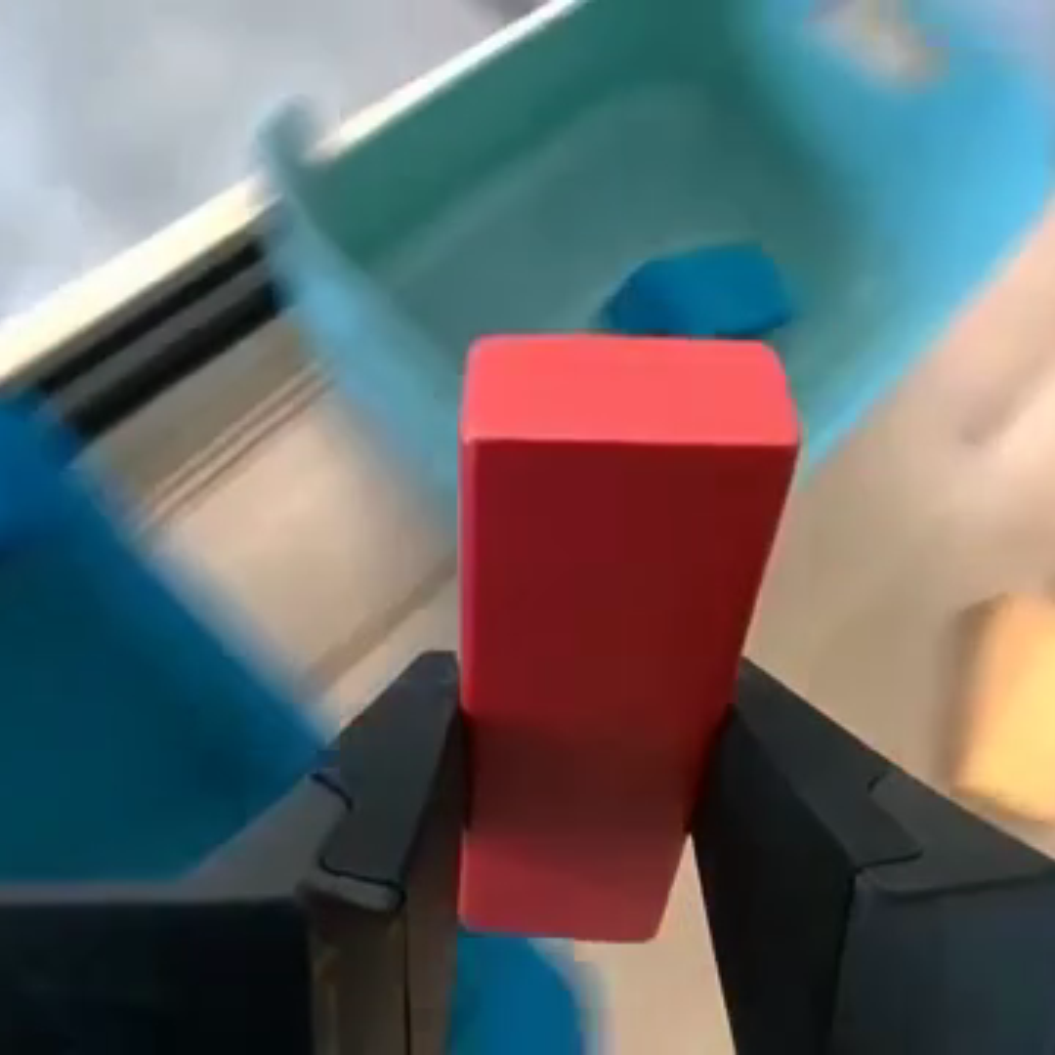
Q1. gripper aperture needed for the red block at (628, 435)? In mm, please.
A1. 24 millimetres

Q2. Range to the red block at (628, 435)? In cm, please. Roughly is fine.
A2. 7 centimetres

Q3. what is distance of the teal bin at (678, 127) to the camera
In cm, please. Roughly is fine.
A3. 33 centimetres

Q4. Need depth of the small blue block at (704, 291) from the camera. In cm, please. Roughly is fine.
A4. 28 centimetres

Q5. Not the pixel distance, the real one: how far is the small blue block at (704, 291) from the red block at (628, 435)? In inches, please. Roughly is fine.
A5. 9 inches

